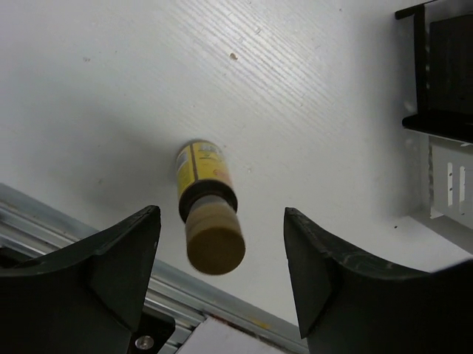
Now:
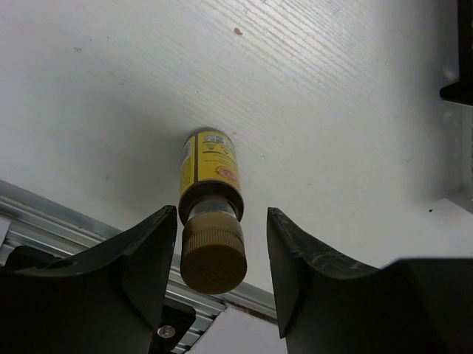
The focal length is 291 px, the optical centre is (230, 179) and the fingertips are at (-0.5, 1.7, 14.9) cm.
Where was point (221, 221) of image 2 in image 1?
[224, 210]
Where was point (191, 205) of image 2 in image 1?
[191, 201]
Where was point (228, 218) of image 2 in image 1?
[228, 209]
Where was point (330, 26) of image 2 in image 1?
[313, 59]
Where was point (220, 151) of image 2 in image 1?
[215, 158]
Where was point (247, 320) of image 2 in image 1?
[226, 332]
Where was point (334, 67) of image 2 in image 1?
[315, 93]
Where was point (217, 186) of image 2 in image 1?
[215, 184]
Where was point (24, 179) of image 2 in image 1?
[15, 180]
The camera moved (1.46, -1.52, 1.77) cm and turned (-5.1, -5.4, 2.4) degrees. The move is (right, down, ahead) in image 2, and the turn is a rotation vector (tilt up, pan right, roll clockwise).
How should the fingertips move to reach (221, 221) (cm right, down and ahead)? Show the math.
Same point in image 1: (224, 210)
Lens distortion: small
Without the rotation = (224, 210) rotated by (5.1, 5.4, -2.4) degrees = (252, 184)
Disparity in y = 184 − 221 = -37 px
Pixels from centre = 184 − 179 = 5 px
Depth = (focal length × move down − pixels from centre × move ahead) / disparity = (291 × (-1.52) − 5 × 1.77) / (-37) = (-442.32 − 8.85) / (-37) = -451.17 / (-37) = 12.2 cm
Right of the camera = (x − centre x) × depth / focal length = (221 − 230) × 12.2 / 291 = -0.4 cm
Down from the camera = (y − centre y) × depth / focal length = (221 − 179) × 12.2 / 291 = 1.8 cm
Offset = (right, down, depth) − fingertips = (-0.4, 1.8, 12.2) − (-0.5, 1.7, 14.9) = (0.1, 0.1, -2.7) cm
Would the fingertips close on that exact spot? no
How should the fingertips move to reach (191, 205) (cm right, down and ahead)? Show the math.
Same point in image 1: (191, 201)
Lens distortion: small
Without the rotation = (191, 201) rotated by (5.1, 5.4, -2.4) degrees = (219, 176)
Disparity in y = 176 − 205 = -29 px
Pixels from centre = 176 − 179 = -3 px
Depth = (focal length × move down − pixels from centre × move ahead) / disparity = (291 × (-1.52) − (-3) × 1.77) / (-29) = (-442.32 − (-5.31)) / (-29) = -437.01 / (-29) = 15.1 cm
Right of the camera = (x − centre x) × depth / focal length = (191 − 230) × 15.1 / 291 = -2.0 cm
Down from the camera = (y − centre y) × depth / focal length = (205 − 179) × 15.1 / 291 = 1.3 cm
Offset = (right, down, depth) − fingertips = (-2.0, 1.3, 15.1) − (-0.5, 1.7, 14.9) = (-1.5, -0.4, 0.2) cm
Would the fingertips close on that exact spot? yes
